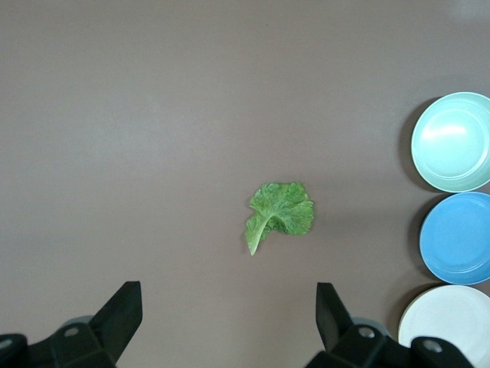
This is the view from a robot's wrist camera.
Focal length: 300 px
the lettuce at x=281, y=212 L/R:
right
TCP to the lettuce at x=281, y=212 along tool axis:
17.4 in
